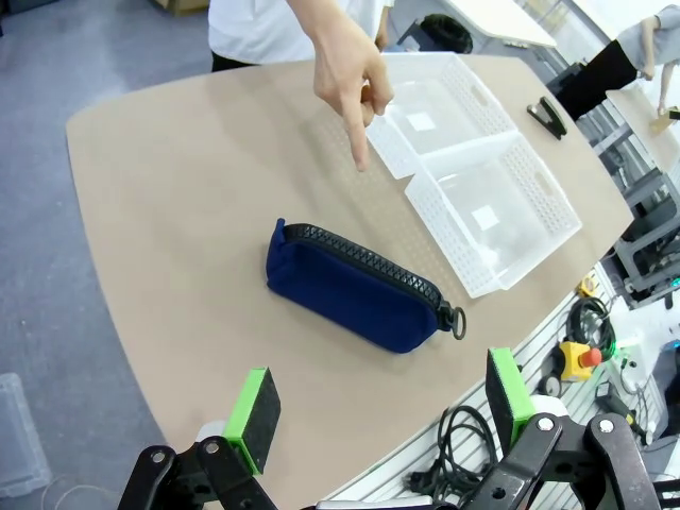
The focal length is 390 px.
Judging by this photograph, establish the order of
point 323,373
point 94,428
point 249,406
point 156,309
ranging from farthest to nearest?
point 94,428
point 323,373
point 156,309
point 249,406

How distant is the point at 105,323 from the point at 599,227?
4.865 feet

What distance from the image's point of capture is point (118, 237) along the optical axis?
400 mm

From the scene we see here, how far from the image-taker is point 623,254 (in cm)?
217.7

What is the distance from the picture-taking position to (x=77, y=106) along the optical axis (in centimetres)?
138.9

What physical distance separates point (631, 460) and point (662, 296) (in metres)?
2.949

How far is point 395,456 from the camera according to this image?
55.1cm

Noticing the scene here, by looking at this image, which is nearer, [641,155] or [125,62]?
[125,62]

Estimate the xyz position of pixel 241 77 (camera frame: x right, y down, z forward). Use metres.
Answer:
(-0.161, -0.298, 0.562)

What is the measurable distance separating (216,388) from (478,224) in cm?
46.7

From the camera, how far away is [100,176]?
41.8 cm

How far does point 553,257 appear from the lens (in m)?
0.655

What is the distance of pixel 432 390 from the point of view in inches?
18.28

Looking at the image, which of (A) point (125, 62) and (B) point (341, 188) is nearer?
(B) point (341, 188)

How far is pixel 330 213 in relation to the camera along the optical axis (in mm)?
516

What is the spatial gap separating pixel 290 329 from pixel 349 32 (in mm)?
335

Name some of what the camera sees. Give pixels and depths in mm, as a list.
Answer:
- pouch (357,286): 447 mm

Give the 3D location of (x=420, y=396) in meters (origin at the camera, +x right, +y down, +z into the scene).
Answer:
(0.098, 0.169, 0.454)
